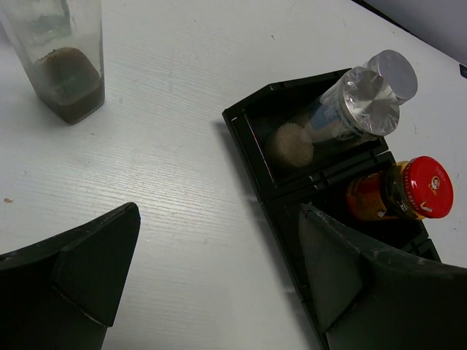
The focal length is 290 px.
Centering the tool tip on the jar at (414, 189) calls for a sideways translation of 19.0 cm to the right.
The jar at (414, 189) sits 28.2 cm from the camera.
